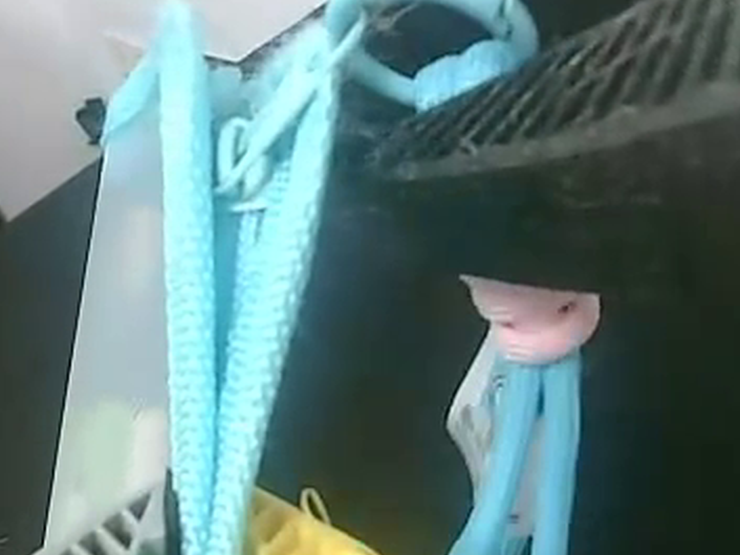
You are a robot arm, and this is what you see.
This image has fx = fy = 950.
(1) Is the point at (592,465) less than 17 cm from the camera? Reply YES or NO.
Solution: NO
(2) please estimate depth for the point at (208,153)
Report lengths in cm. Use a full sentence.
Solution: Looking through the camera, the point at (208,153) is about 13.0 cm away.
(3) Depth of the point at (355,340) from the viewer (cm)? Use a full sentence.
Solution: The point at (355,340) sits 31.4 cm from the camera.
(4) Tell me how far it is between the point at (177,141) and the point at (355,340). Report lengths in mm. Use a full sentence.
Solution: The actual distance between the point at (177,141) and the point at (355,340) is close to 188 mm.
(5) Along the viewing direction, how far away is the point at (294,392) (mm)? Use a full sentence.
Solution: Seen from the camera, the point at (294,392) lies at a depth of 305 mm.
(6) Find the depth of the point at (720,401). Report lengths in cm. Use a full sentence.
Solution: The range from the camera to the point at (720,401) is 26.9 cm.
